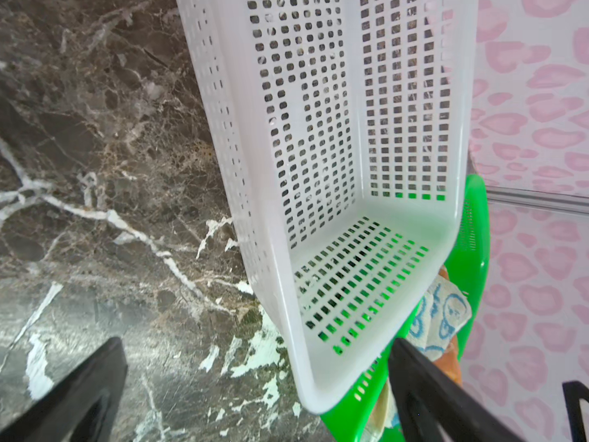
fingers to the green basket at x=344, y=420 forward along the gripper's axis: 9.2 centimetres.
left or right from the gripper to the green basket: Right.
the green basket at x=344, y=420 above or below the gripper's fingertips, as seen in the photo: Below.
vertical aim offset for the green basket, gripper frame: 22.9 centimetres down.
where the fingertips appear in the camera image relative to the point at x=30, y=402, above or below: Above.
